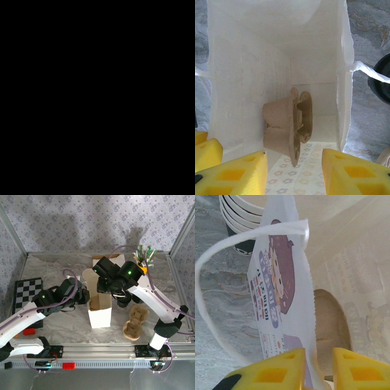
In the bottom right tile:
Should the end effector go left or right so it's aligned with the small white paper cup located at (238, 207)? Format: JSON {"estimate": "left"}
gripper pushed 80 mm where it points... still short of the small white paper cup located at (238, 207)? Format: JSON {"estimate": true}
